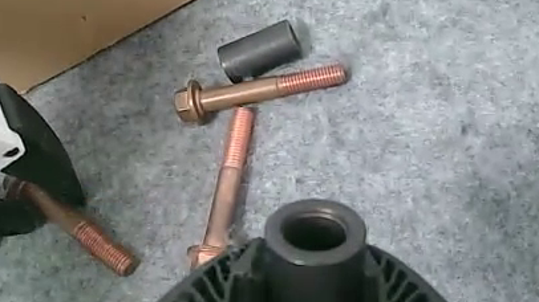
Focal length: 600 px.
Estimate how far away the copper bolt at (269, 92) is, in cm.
26.4
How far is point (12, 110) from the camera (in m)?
0.219
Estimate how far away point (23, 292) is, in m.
0.260
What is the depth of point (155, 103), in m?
0.284
